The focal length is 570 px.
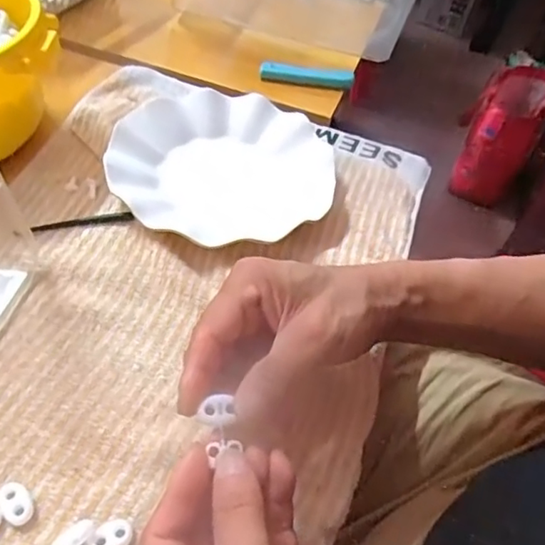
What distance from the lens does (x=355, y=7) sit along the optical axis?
71.7 cm

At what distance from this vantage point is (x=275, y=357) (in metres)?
0.288

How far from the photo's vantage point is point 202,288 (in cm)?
39.7

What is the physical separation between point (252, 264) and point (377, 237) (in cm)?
17.4

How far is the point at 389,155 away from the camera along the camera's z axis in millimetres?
528

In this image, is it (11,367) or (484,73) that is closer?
(11,367)

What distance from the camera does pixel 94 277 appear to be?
1.300 ft

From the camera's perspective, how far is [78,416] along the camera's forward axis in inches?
13.11

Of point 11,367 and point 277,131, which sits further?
point 277,131

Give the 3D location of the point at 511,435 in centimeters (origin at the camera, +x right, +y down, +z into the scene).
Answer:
(16.3, 11.2, 39.8)

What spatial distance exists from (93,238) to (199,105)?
0.175 m

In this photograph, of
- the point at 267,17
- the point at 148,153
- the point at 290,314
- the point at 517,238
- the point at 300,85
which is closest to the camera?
the point at 290,314

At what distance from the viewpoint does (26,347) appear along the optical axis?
358 millimetres

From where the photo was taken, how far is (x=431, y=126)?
59.47 inches

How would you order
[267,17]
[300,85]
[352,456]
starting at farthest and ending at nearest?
[267,17]
[300,85]
[352,456]

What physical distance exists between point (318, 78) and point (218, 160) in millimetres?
168

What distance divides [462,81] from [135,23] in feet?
3.414

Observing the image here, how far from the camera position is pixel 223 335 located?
291 millimetres

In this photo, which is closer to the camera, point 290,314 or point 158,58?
point 290,314

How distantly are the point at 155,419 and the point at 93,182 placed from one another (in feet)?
0.691

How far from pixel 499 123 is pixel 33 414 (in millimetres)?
1081

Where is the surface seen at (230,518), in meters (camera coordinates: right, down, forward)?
(-0.018, 0.102, 0.236)

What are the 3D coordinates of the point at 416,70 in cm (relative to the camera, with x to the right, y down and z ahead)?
(37.2, -52.1, 147.4)
